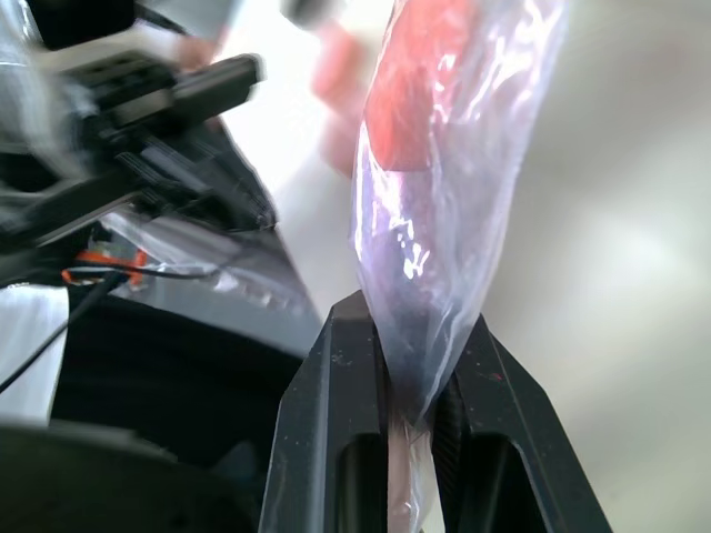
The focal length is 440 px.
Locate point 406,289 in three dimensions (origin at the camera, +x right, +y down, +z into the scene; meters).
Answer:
(0.007, 0.004, 0.066)

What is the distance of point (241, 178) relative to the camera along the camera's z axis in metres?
0.158

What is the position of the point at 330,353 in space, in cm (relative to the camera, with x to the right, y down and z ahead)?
(-0.4, 1.3, 6.5)

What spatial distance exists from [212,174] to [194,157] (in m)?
0.013

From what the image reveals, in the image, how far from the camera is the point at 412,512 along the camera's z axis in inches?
3.05

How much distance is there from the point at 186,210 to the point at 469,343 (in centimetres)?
12.8

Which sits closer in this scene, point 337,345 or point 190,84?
point 337,345

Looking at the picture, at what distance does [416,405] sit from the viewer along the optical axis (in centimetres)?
6.6

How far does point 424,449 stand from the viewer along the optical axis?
0.234 ft

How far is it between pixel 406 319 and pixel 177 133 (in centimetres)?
14.6

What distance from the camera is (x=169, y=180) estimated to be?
15.5 centimetres

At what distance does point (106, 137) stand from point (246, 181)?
0.056m

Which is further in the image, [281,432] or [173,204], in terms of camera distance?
[173,204]

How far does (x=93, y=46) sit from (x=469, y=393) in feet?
0.647

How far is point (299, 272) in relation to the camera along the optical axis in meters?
0.393

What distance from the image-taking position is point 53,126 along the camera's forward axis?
16.6cm

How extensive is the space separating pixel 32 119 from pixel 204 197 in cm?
8.2

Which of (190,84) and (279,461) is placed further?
(190,84)

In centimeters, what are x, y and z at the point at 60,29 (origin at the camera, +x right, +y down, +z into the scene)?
(-11.6, -9.0, 16.8)

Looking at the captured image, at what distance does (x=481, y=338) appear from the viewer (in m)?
0.068

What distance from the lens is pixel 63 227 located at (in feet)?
0.553
